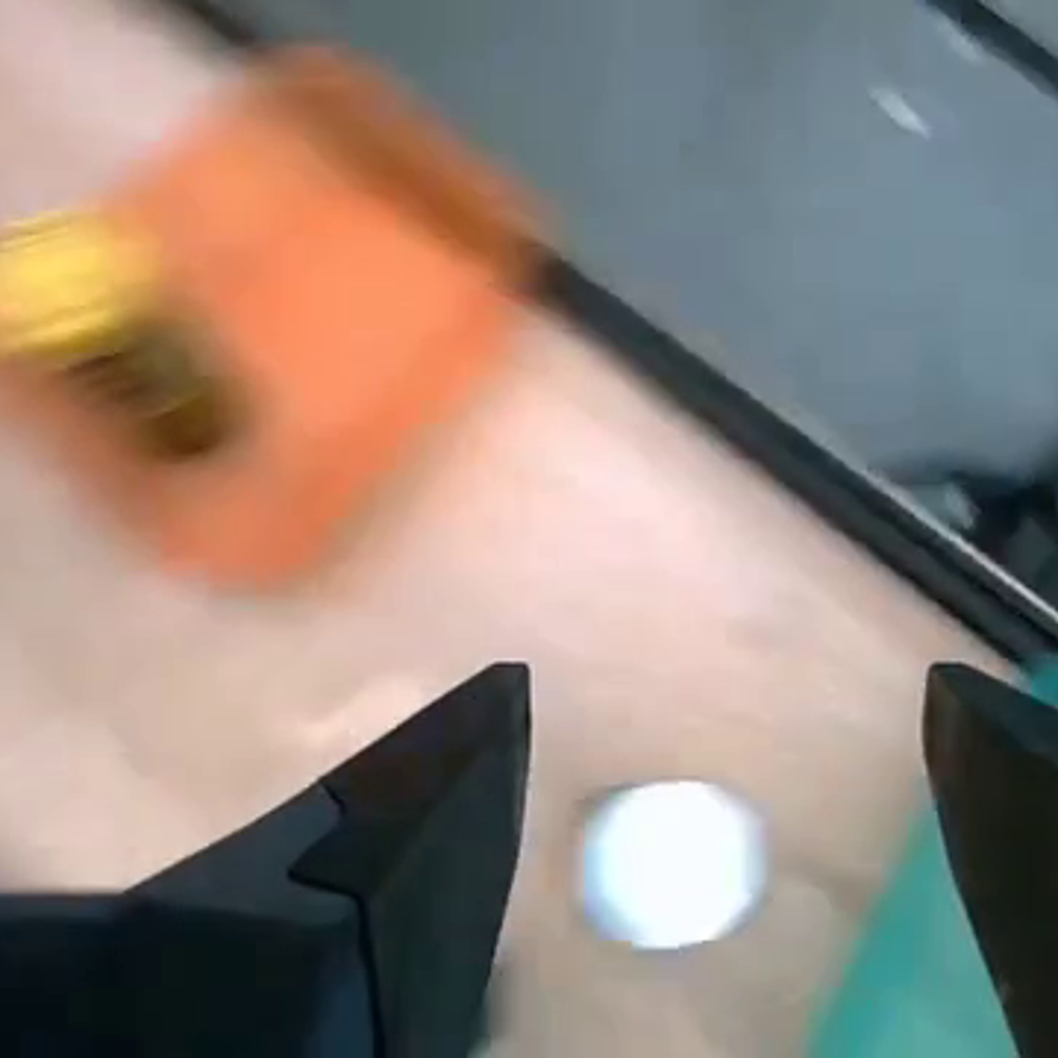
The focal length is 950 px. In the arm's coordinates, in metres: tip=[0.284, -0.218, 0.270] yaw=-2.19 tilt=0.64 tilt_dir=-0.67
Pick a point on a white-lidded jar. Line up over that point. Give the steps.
White-lidded jar: at (671, 862)
Spot straight below the gripper: (636, 776)
Error right in the picture ≈ 0.006 m
Error up in the picture ≈ -0.027 m
Picture right, in the arm's axes = (cos(yaw), sin(yaw)) = (cos(-2.19), sin(-2.19)) = (-0.580, -0.814)
Picture up, in the arm's axes = (-sin(yaw), cos(yaw)) = (0.814, -0.580)
Move = error right × picture right + error up × picture up = 0.006 × (-0.580, -0.814) + (-0.027) × (0.814, -0.580) = (-0.025, 0.011) m
New position = tip + move = (0.284, -0.218) + (-0.025, 0.011) = (0.259, -0.207) m
Length of the move = √((-0.025)² + 0.011²) = 0.027 m
Lined up before the move (within 0.02 m)? 0.027 ≥ 0.02, so no
